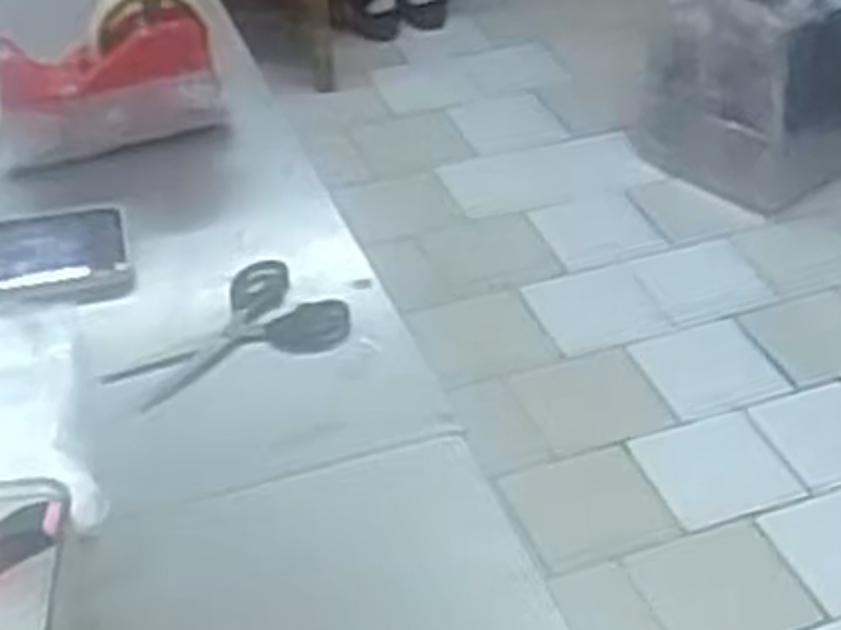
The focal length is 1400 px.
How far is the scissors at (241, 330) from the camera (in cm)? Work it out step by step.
Edges: (136, 403), (350, 333)
True size parallel to the image plane ≈ 14.0 cm
Size in pixels = √((350 - 136)² + (403 - 333)²) = 225 px
Distance = focal length × true size / size in pixels = 1400 × 14.0 / 225 = 87.1 cm
